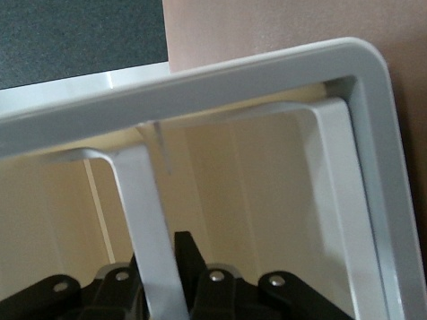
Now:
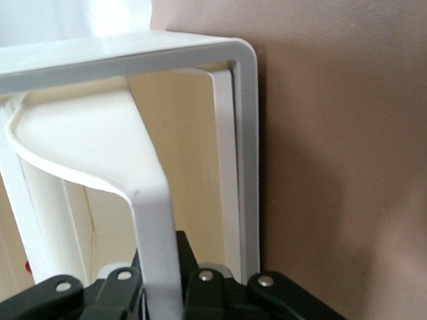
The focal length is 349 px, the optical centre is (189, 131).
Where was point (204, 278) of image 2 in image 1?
on the gripper
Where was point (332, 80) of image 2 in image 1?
out of view
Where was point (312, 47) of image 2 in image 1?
out of view
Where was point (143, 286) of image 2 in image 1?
moved
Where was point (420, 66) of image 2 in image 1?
out of view
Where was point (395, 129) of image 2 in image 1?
out of view
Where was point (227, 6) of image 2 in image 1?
[293, 26]
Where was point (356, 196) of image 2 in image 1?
out of view
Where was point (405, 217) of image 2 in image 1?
out of view
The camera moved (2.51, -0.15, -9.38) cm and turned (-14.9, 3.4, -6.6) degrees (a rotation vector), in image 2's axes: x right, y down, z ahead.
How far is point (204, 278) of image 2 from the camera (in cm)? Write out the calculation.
Match in image 1: it moves with the camera, so can't triangulate
Estimated depth ≈ 11.8 cm
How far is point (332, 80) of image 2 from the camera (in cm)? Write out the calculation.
Match in image 1: out of view, so can't triangulate
Estimated depth ≈ 15.1 cm
